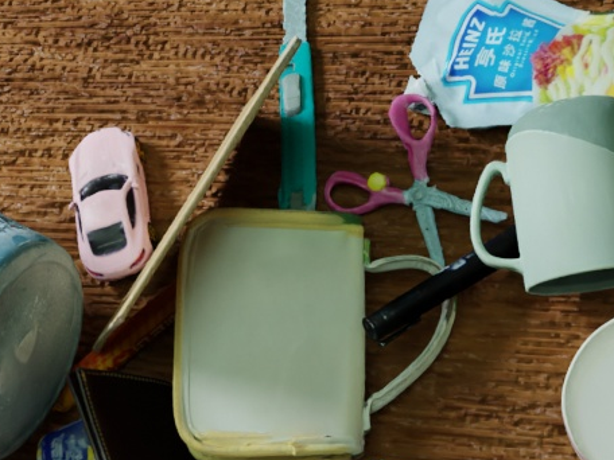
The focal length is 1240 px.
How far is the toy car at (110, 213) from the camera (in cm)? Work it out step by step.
Opposite edges: (98, 129), (120, 279)
Real size across the view ≈ 10.9 cm
Size in pixels = sqrt((120 - 98)^2 + (279 - 129)^2) = 152 px
Distance = focal length * real size / size in pixels = 1240 * 10.9 / 152 = 88.9 cm
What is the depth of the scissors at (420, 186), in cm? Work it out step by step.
Opposite edges: (409, 85), (343, 212)
Real size across the view ≈ 9.5 cm
Size in pixels = sqrt((409 - 343)^2 + (212 - 85)^2) = 143 px
Distance = focal length * real size / size in pixels = 1240 * 9.5 / 143 = 82.4 cm
